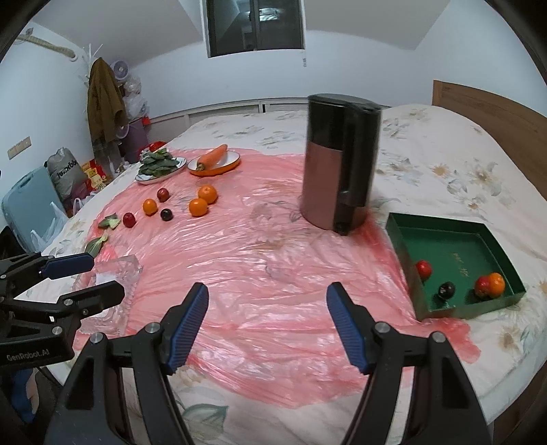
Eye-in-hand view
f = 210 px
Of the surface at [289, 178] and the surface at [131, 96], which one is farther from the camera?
surface at [131, 96]
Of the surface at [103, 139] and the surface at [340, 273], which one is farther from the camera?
surface at [103, 139]
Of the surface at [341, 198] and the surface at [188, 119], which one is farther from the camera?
surface at [188, 119]
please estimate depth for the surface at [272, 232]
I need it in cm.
37
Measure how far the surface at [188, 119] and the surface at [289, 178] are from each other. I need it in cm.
196
